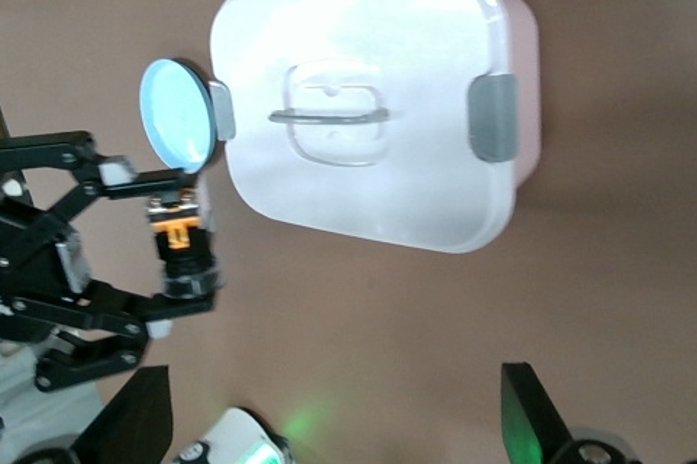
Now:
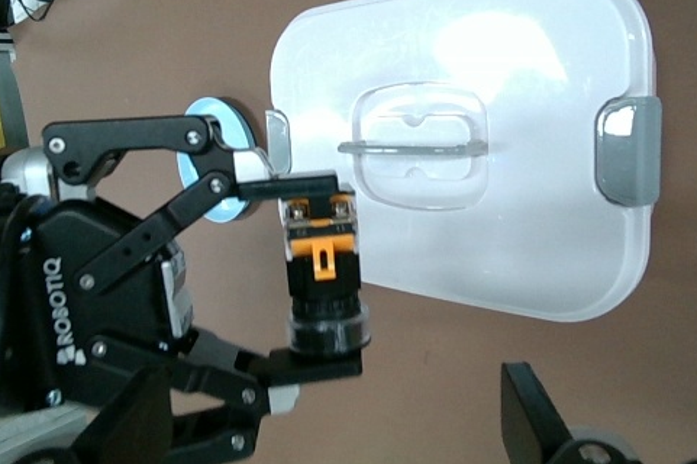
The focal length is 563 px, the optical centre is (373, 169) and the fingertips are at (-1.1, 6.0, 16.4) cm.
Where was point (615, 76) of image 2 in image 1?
[479, 58]
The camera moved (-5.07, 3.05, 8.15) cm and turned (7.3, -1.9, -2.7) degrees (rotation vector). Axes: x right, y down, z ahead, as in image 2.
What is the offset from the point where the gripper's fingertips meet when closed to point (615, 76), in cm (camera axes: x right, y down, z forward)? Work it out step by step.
Same point in image 1: (479, 58)
Lens distortion: small
Without the rotation = (479, 58) rotated by (-7.3, 1.9, 2.7) degrees = (500, 136)
Parallax in x = 500 − 615 = -115 px
Pixels from centre = 500 − 373 = 127 px
Depth = (focal length × move right − pixels from centre × move ahead) / parallax = (563 × (-5.07) − 127 × 8.15) / (-115) = (-2854.41 − 1035.05) / (-115) = -3889.46 / (-115) = 33.8 cm
Right of the camera = (x − centre x) × depth / focal length = (615 − 373) × 33.8 / 563 = 14.5 cm
Down from the camera = (y − centre y) × depth / focal length = (76 − 169) × 33.8 / 563 = -5.6 cm
From the fingertips = (right, down, depth) − fingertips = (14.5, -5.6, 33.8) − (-1.1, 6.0, 16.4) = (15.6, -11.6, 17.4) cm
Between the fingers? no
